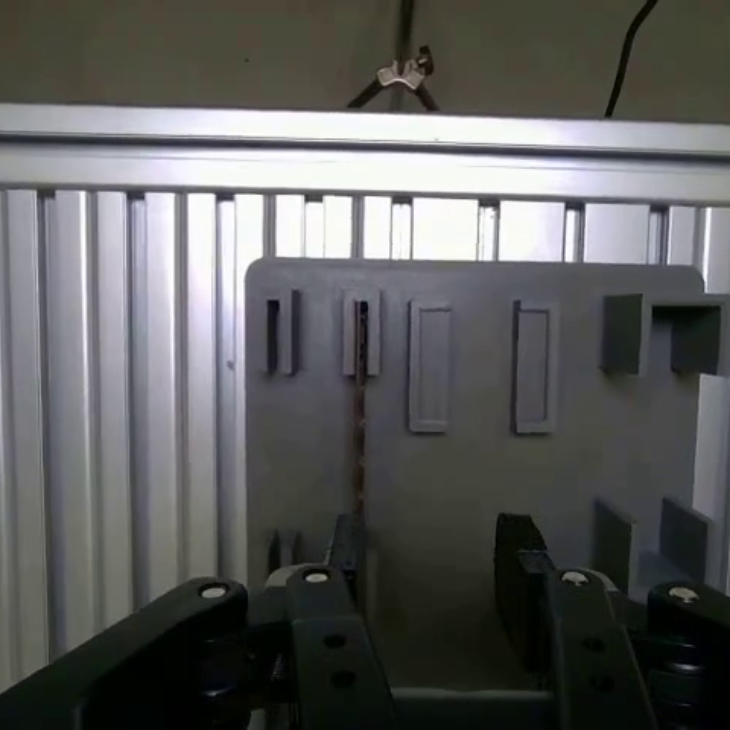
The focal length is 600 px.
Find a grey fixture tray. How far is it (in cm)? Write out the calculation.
Pixel: (533, 387)
Opposite edges: (248, 472), (690, 478)
Size in the image = √((690 − 248)² + (478 − 472)²) = 442 px
Actual size ≈ 20.4 cm
Distance = focal length × actual size ÷ size in the image = 600 × 20.4 ÷ 442 = 27.7 cm
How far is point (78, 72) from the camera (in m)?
1.003
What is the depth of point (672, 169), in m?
0.277
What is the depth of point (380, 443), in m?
0.271
